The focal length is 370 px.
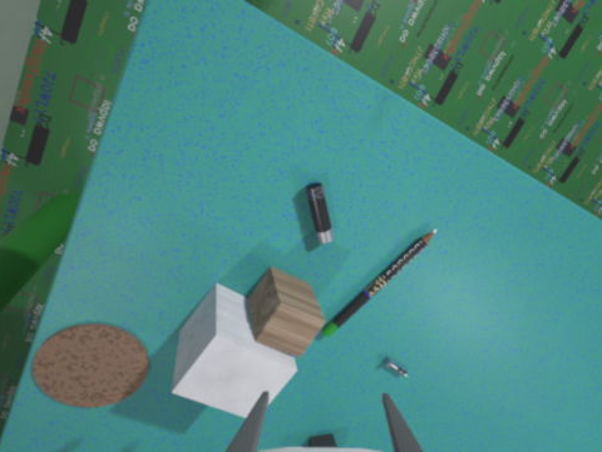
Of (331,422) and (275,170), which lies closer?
(275,170)

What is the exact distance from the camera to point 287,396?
1.268 ft

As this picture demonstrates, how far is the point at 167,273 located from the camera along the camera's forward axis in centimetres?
30.6

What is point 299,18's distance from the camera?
0.971 m

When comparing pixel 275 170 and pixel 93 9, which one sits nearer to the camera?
pixel 275 170

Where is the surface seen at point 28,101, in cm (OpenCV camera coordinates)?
(-66.0, -30.2, 92.5)

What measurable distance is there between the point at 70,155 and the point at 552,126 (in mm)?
1515

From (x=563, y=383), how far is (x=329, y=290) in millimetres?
391

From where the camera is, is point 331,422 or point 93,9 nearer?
point 331,422

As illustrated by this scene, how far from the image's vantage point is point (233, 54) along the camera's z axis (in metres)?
0.255

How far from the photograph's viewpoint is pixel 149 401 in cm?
35.2

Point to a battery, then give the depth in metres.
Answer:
[319, 212], 0.298 metres

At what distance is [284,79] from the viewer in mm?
268

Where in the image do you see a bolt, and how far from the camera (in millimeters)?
[394, 365], 393 millimeters

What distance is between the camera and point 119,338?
0.316 m

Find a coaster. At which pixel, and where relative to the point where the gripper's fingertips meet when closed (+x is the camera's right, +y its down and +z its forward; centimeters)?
(90,365), offset (-18.9, 3.8, 14.5)

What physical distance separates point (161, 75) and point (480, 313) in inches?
15.13

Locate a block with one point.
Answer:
[285, 313]

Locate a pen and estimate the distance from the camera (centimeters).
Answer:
(378, 284), 34.4 centimeters

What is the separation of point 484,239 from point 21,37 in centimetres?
102.6

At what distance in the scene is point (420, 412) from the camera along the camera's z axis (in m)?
0.444

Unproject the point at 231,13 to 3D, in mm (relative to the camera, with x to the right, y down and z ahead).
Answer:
(-46, -140, 246)
